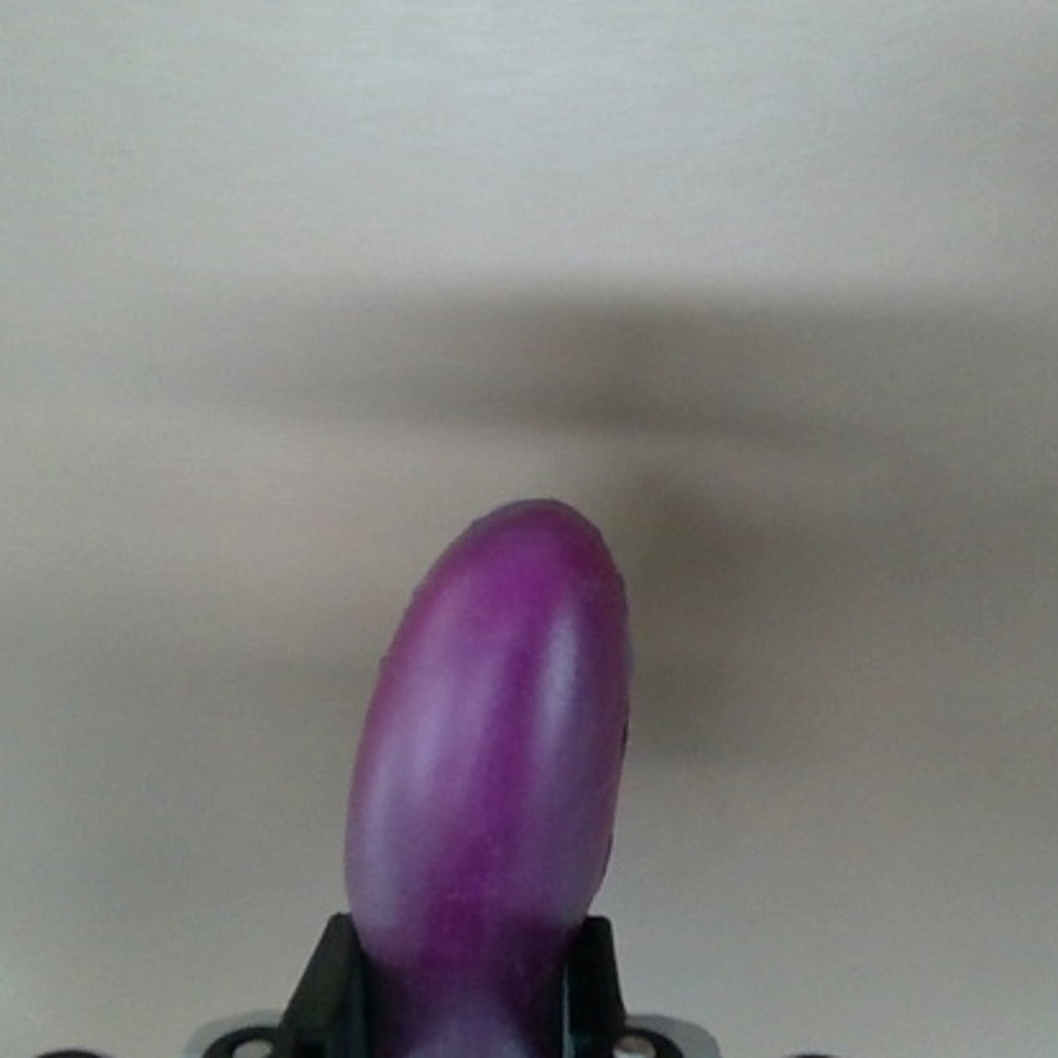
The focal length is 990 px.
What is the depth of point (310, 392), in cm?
24.4
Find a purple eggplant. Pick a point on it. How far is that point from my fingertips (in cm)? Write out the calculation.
Where the fingertips would meet: pixel (467, 973), depth ≈ 16.4 cm
Purple eggplant: pixel (484, 785), depth ≈ 13.9 cm
Ahead = object depth − fingertip depth = 13.9 − 16.4 = -2.5 cm
Right of the fingertips ≈ 0.4 cm
Down from the fingertips ≈ -3.6 cm
Total distance = √(ahead² + right² + down²) = √((-2.5)² + 0.4² + (-3.6)²) = 4.4 cm
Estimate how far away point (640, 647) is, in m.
0.27
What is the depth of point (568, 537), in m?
0.15
